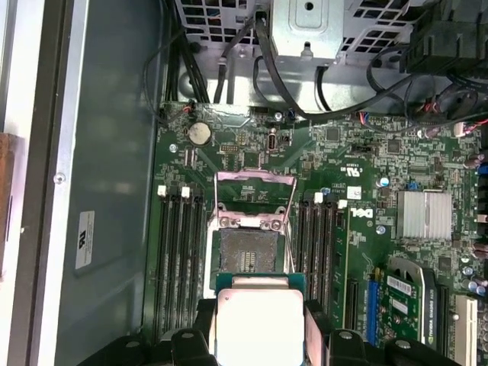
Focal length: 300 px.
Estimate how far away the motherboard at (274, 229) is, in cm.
27.6
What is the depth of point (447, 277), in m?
0.275
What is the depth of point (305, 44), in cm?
20.4
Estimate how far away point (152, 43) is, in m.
0.259
